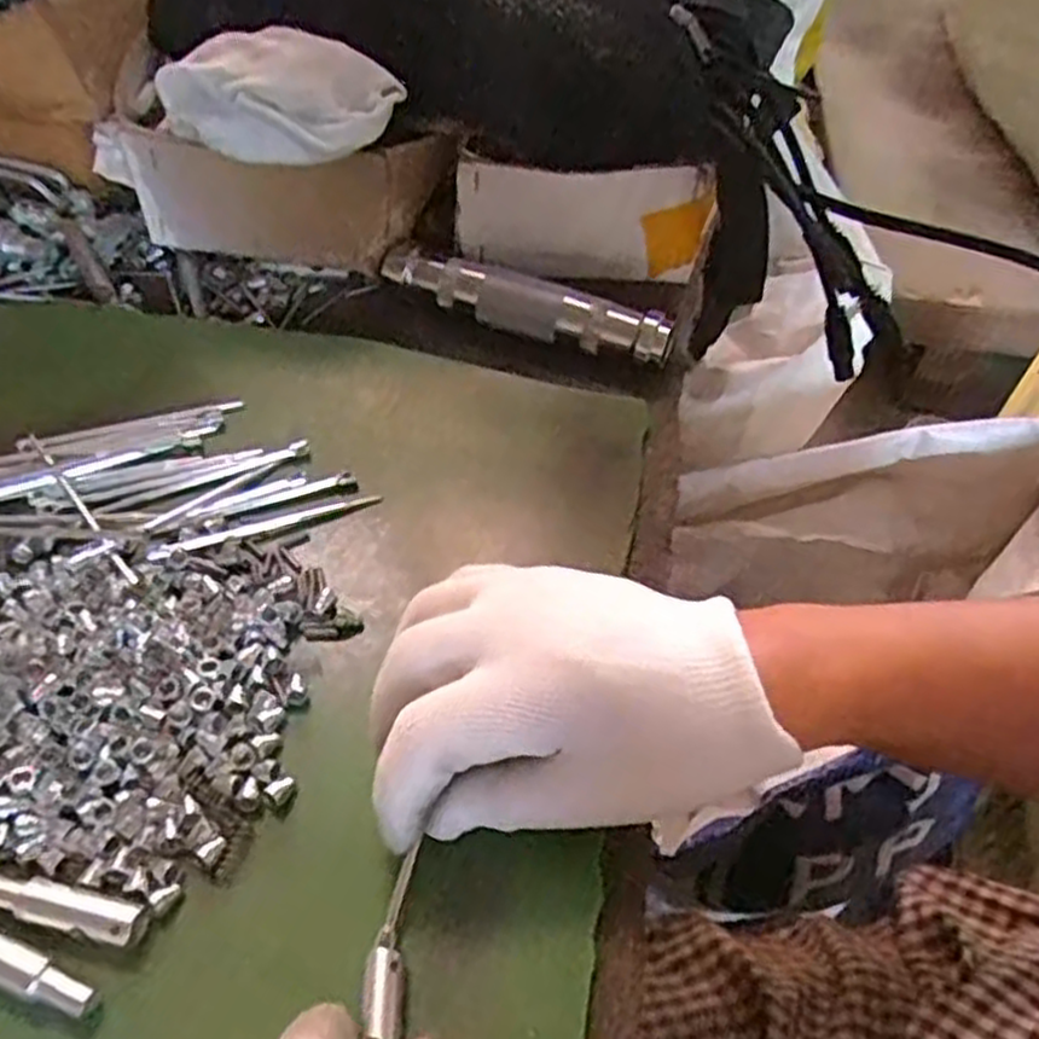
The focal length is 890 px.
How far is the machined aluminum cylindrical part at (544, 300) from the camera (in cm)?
42.2
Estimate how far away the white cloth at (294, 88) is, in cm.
38.2
